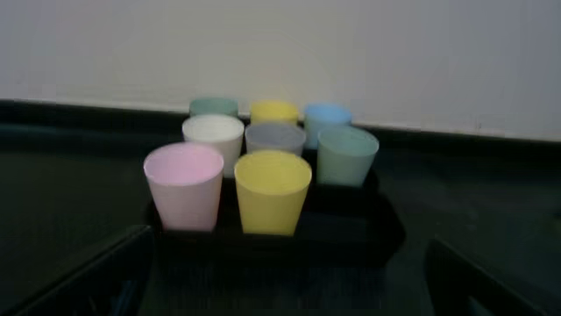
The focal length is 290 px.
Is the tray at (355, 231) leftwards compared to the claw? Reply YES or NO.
NO

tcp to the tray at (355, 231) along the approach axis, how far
About 19.5 cm

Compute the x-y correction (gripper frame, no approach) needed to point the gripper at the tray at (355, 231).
Right 8.3 cm, down 15.1 cm

